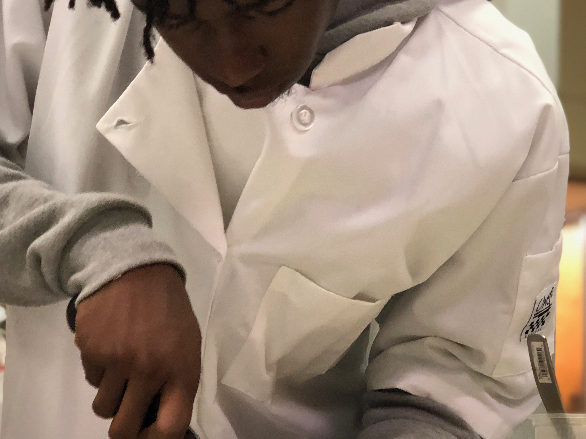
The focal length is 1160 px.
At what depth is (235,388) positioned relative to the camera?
1060 millimetres

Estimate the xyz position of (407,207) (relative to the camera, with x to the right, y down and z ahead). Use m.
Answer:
(0.10, -0.01, 1.01)

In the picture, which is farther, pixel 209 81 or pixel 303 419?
pixel 303 419

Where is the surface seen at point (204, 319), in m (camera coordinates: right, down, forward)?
(-0.08, 0.09, 1.05)

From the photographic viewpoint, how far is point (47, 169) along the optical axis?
1.06m

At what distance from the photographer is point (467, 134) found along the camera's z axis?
103 centimetres

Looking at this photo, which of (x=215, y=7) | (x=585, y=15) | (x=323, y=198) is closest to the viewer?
(x=215, y=7)

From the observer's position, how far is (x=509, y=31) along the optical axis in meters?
1.10

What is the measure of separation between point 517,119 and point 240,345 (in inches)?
12.8

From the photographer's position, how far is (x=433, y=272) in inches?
42.7

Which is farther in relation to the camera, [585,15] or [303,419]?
[585,15]

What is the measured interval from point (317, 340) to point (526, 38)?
14.1 inches

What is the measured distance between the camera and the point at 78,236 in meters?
0.85

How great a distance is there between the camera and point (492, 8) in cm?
112

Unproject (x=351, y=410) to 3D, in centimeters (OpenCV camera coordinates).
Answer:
(6, 19, 115)

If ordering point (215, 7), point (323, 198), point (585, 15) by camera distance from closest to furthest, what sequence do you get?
1. point (215, 7)
2. point (323, 198)
3. point (585, 15)

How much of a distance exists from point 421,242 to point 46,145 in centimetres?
35

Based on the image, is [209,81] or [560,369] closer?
[209,81]

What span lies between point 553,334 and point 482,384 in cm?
13

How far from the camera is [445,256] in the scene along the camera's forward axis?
1.06m

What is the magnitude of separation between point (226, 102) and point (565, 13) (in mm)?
3724

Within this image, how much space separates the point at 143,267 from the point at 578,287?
161 inches

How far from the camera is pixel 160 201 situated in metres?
1.07
